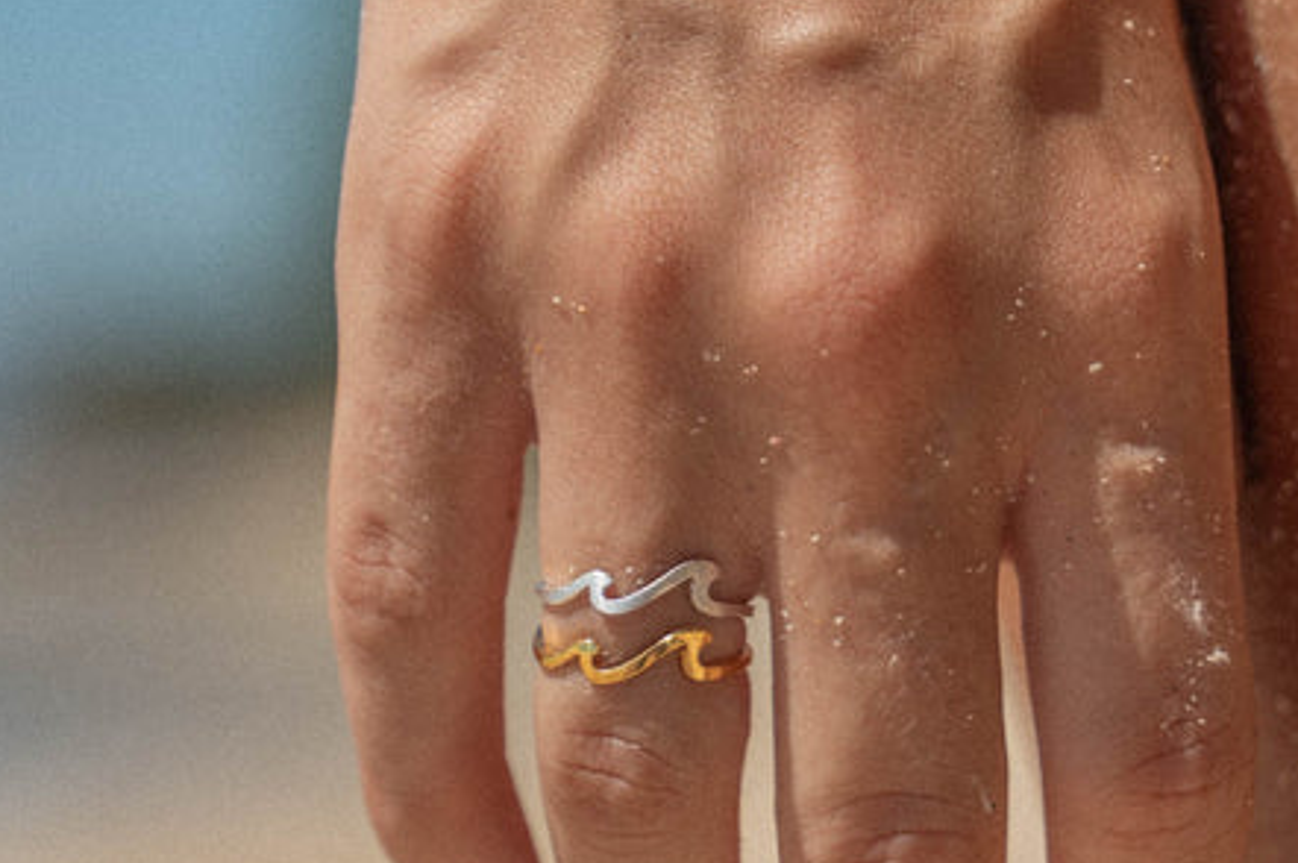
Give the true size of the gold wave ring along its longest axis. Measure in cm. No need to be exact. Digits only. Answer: 2
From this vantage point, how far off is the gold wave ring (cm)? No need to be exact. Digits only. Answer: 32
